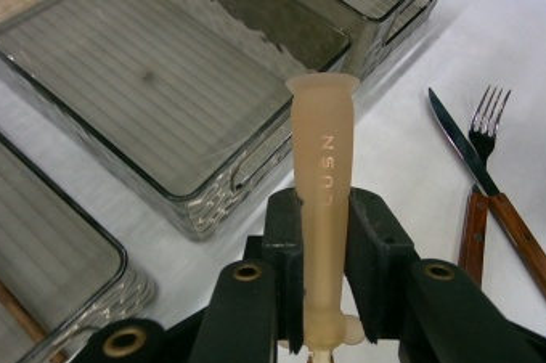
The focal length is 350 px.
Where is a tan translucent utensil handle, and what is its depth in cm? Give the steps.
Pixel: (323, 90)
Edge pixels: (322, 74), (322, 350)
Apparent span = 350 - 74 = 276 px
Actual span ≈ 6.8 cm
Depth = focal length × actual span / apparent span = 350 × 6.8 / 276 = 8.6 cm
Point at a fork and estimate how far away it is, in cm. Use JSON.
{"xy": [484, 126], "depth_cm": 30.2}
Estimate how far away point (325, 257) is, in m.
0.087
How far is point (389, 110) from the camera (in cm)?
30.0
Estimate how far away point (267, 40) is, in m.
0.274
